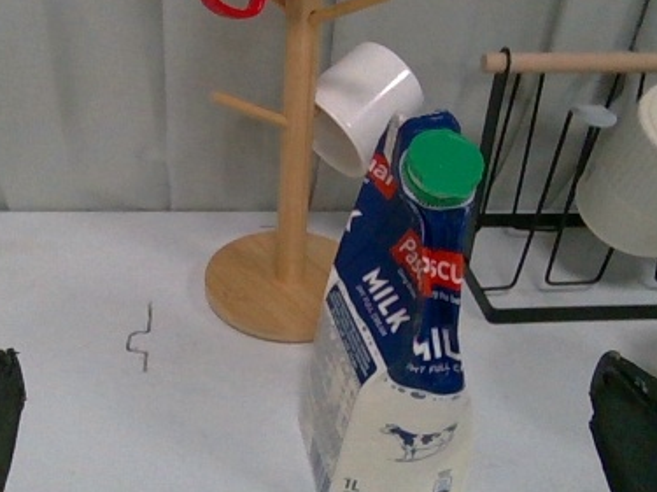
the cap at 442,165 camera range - 11 in
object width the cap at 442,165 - 1 in
